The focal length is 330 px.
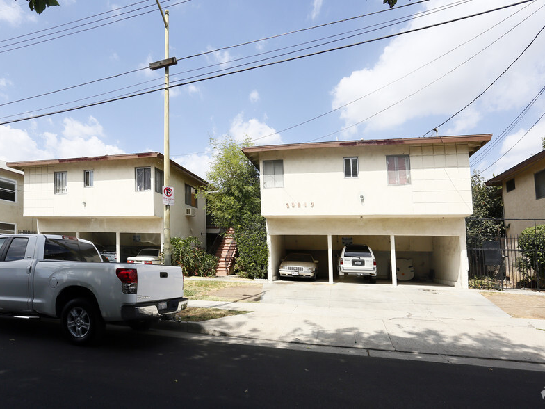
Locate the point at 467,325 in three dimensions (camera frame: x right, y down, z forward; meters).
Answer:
(4.48, 2.79, 7.87)

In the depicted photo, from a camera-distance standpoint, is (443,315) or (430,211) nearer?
(443,315)

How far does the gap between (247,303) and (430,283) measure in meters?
11.3

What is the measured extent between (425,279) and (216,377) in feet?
57.9

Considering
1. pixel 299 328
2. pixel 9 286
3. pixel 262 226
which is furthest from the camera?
pixel 262 226

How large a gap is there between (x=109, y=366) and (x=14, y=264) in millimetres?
3020

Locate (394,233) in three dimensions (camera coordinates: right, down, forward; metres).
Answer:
(5.45, 1.29, 15.20)

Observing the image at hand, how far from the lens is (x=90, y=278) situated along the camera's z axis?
5.35 m

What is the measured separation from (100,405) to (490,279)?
15.3 meters

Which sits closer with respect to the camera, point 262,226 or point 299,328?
point 299,328

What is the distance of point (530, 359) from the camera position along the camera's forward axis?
585cm

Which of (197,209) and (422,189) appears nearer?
(422,189)

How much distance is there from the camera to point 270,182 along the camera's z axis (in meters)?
15.4

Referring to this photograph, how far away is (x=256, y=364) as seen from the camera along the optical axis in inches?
198

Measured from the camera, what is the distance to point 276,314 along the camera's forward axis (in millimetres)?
8588

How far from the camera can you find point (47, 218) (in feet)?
62.0

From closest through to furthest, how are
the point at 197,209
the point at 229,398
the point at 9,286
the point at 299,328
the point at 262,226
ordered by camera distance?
the point at 229,398, the point at 9,286, the point at 299,328, the point at 262,226, the point at 197,209

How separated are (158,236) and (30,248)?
14.4m

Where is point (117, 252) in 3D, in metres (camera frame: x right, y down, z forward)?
(-8.51, 2.66, 18.06)

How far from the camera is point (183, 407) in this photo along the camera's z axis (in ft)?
11.6

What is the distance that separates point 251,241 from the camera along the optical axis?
1646 cm

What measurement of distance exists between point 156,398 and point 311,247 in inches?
715

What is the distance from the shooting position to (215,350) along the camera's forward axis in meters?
5.73
